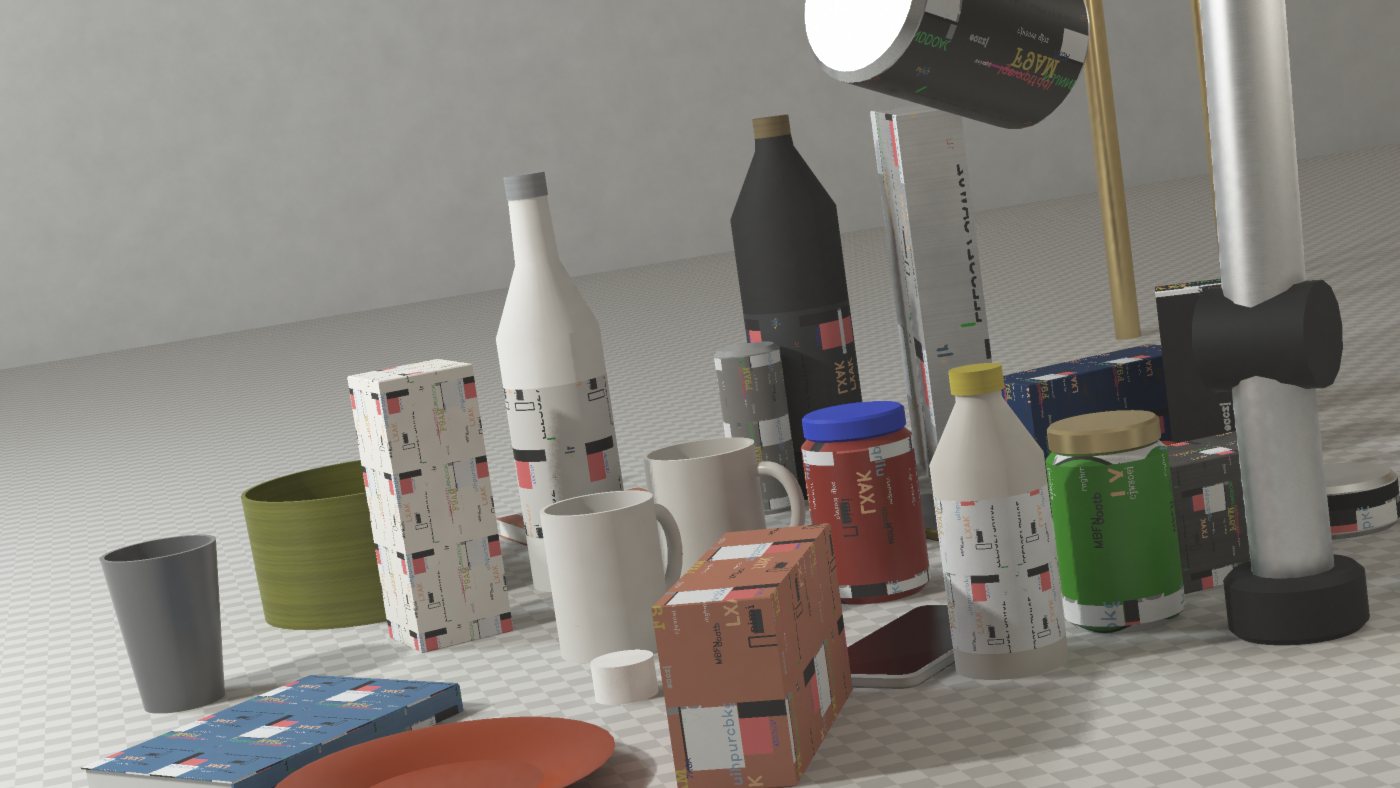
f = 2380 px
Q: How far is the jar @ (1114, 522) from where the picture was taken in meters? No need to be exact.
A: 1.4
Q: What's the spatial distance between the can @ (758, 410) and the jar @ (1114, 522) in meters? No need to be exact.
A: 0.5
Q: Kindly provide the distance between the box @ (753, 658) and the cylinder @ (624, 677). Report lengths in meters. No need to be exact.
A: 0.2
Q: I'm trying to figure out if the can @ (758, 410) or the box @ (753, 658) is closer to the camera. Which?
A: box
